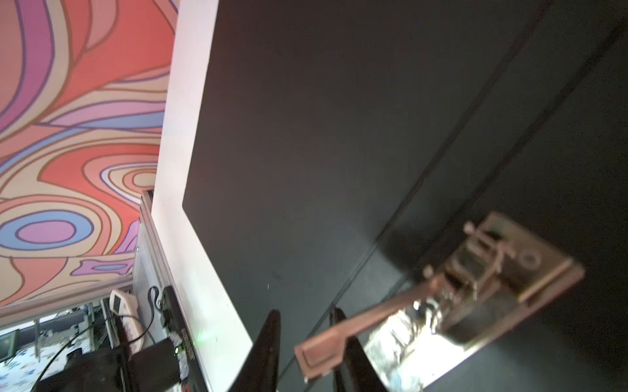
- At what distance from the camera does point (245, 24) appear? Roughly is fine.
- It's roughly 7 in from the lens.
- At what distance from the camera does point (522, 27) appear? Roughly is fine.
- It's roughly 3 in from the lens.
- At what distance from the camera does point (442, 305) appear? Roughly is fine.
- It's roughly 4 in from the lens.
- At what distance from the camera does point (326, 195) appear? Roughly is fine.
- It's roughly 5 in from the lens.
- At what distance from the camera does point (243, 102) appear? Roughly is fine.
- It's roughly 8 in from the lens.
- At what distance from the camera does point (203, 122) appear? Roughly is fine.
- It's roughly 10 in from the lens.
